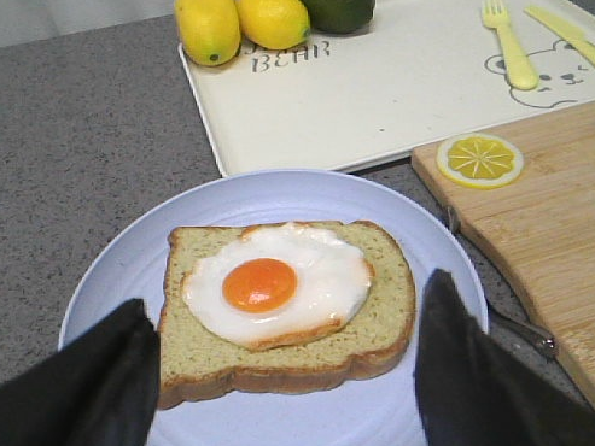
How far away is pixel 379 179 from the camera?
43.4cm

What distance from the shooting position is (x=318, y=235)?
349mm

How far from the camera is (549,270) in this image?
13.25 inches

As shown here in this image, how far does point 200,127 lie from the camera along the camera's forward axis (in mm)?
504

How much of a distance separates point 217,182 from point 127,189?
95mm

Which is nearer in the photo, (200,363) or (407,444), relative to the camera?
(407,444)

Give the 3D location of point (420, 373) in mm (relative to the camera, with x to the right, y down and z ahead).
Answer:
(23, 28, 112)

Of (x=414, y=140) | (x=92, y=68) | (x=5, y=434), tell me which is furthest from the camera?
(x=92, y=68)

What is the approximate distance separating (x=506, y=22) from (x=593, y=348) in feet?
1.230

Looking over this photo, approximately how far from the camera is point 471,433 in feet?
0.299

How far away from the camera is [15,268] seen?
0.402 m

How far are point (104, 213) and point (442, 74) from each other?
31.1cm

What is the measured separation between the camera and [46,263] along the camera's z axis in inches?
15.85

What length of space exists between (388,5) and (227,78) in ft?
0.679

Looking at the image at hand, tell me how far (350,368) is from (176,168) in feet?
0.769

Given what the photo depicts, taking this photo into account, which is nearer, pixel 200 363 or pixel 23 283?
pixel 200 363

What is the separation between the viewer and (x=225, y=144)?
0.478 m

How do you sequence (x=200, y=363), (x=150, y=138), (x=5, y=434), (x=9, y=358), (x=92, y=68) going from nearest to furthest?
(x=5, y=434), (x=200, y=363), (x=9, y=358), (x=150, y=138), (x=92, y=68)

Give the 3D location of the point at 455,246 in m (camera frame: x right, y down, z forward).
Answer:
(0.089, 0.013, 0.334)

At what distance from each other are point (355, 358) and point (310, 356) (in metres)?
0.023

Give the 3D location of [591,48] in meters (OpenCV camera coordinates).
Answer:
(0.261, -0.155, 0.526)

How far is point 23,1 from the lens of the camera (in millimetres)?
626

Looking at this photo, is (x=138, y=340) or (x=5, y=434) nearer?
(x=5, y=434)
